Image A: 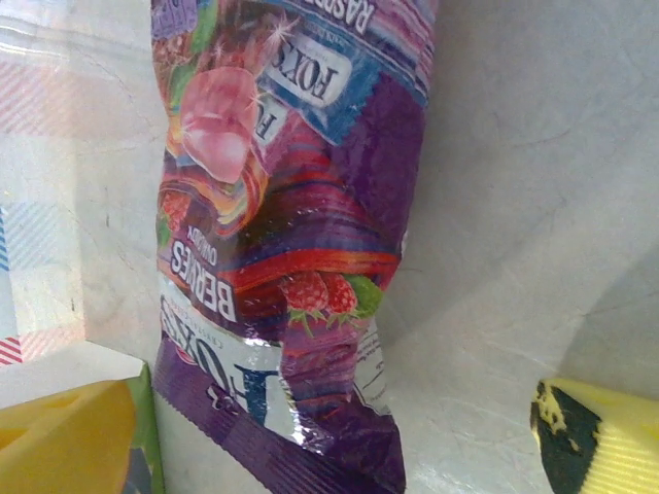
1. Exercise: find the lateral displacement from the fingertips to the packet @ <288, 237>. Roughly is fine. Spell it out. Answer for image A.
left one centimetre
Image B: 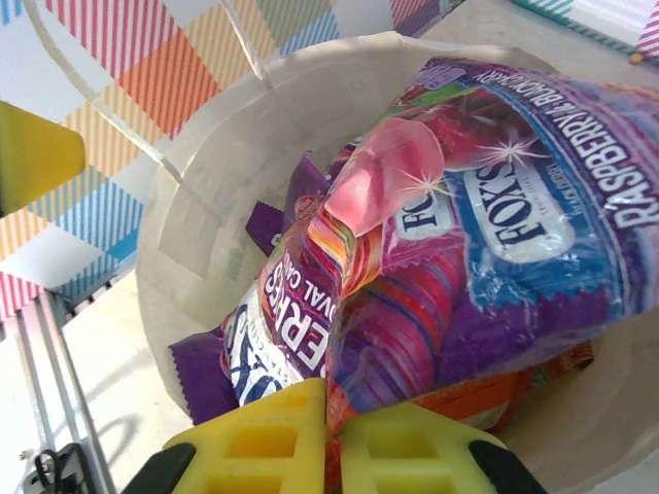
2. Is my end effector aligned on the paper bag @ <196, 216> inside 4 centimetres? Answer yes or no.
no
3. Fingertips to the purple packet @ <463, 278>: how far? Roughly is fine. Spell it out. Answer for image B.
four centimetres
